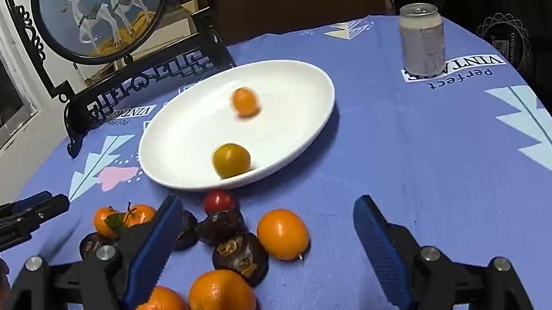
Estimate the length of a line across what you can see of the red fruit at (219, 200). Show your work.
Actual span ≈ 2.9 cm
Opposite edges: (203, 203), (235, 198)
Span in the image = sqrt((235 - 203)^2 + (203 - 198)^2) = 32 px
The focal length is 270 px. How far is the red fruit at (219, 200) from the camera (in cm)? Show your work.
Distance from the camera = focal length * actual span / span in the image = 270 * 2.9 / 32 = 24.5 cm
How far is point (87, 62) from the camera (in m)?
0.45
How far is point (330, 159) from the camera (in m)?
0.26
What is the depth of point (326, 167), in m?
0.26
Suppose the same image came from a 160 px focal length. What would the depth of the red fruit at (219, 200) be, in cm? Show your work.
Distance from the camera = focal length * actual span / span in the image = 160 * 2.9 / 32 = 14.5 cm
